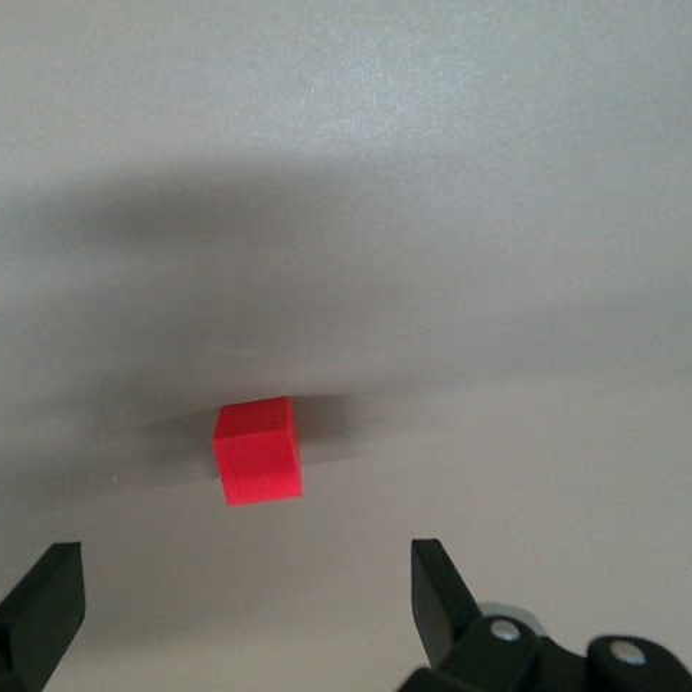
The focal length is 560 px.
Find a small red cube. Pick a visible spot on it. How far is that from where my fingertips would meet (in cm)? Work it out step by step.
Where the fingertips would meet: at (247, 551), depth ≈ 16.4 cm
Small red cube: at (257, 450), depth ≈ 24.7 cm
Forward = object depth - fingertip depth = 24.7 - 16.4 = 8.3 cm
Right of the fingertips ≈ -0.1 cm
Down from the fingertips ≈ -1.5 cm
Distance = √(forward² + right² + down²) = √(8.3² + (-0.1)² + (-1.5)²) = 8.4 cm
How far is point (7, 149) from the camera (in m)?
0.24
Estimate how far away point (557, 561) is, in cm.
30.5
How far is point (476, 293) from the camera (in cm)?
25.7
